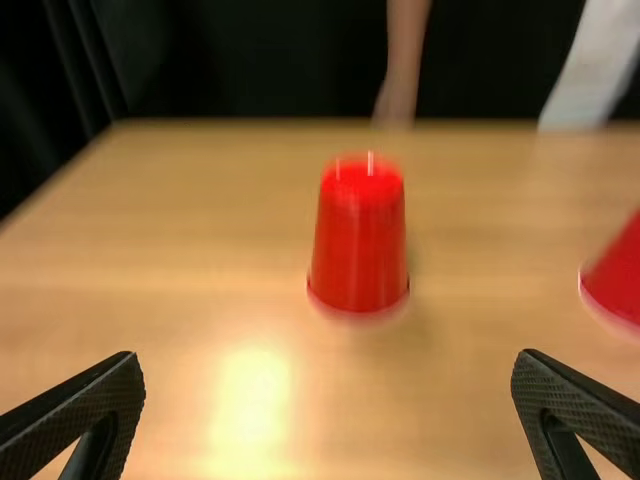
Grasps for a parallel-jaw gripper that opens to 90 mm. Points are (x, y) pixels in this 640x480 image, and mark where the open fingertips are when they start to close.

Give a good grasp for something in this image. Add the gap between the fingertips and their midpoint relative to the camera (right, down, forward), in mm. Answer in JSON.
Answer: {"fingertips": [[303, 217], [417, 222]], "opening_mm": 87, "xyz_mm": [28, -14, 302]}

